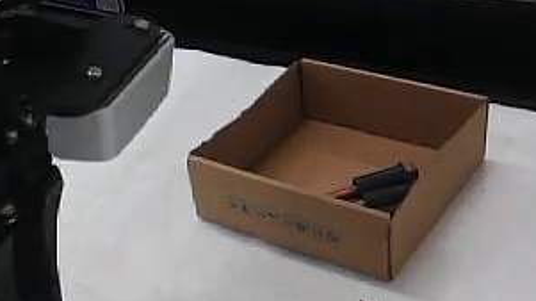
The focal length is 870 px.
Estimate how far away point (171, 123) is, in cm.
70.0
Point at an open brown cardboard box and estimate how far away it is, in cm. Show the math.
Position in the image: (291, 218)
Edge pixels: (229, 123), (456, 196)
Size in pixels = √((456 - 229)² + (196 - 123)²) = 238 px
Physical size ≈ 16.3 cm
Distance = focal length · physical size / size in pixels = 870 · 16.3 / 238 = 59.6 cm
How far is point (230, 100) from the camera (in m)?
0.720
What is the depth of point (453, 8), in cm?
71.7
